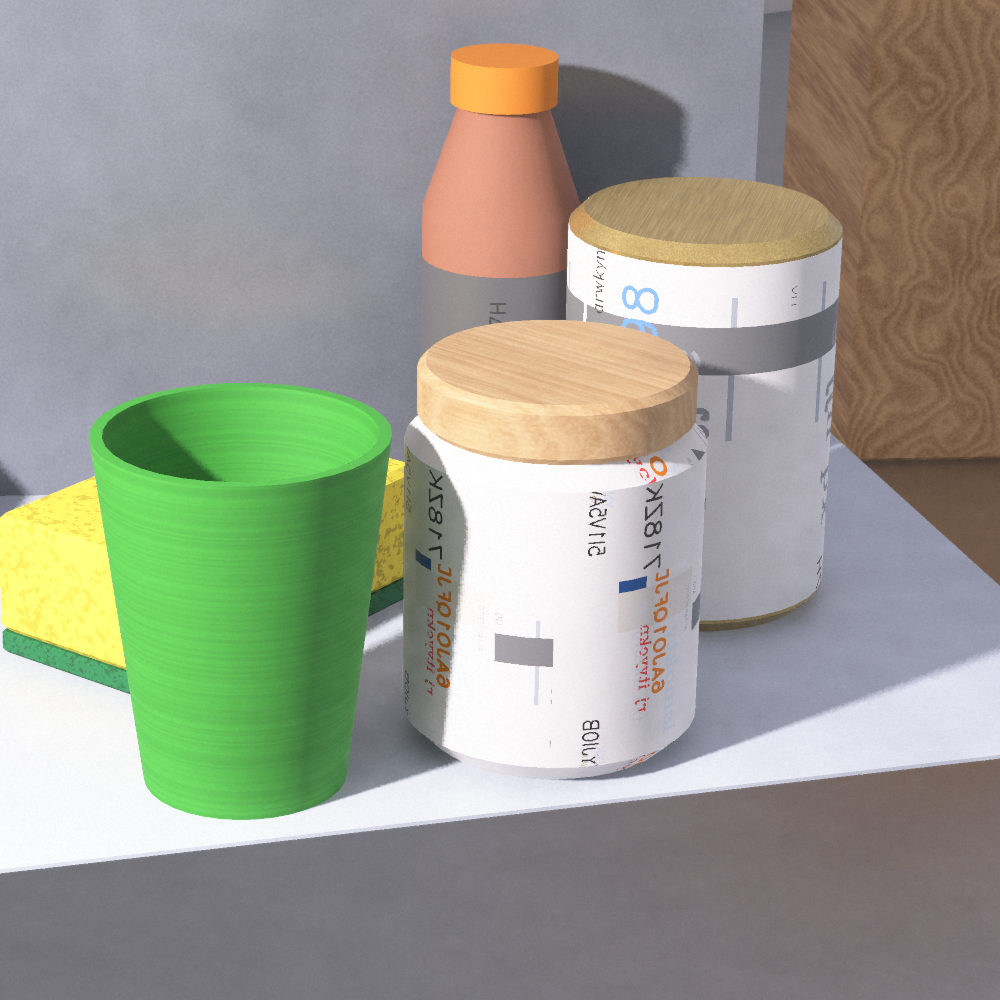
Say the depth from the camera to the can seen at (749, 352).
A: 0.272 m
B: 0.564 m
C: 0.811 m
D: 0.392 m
C

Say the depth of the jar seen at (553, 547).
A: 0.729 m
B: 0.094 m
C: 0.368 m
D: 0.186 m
A

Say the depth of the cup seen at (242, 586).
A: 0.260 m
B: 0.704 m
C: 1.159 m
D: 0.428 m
B

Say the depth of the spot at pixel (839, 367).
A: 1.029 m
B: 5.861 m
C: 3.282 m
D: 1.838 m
C

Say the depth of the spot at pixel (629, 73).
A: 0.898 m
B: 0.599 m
A

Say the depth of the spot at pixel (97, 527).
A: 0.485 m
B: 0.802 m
B

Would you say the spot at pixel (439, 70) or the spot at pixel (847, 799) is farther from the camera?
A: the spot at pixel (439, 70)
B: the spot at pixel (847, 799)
B

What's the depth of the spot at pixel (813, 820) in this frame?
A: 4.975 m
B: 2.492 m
B

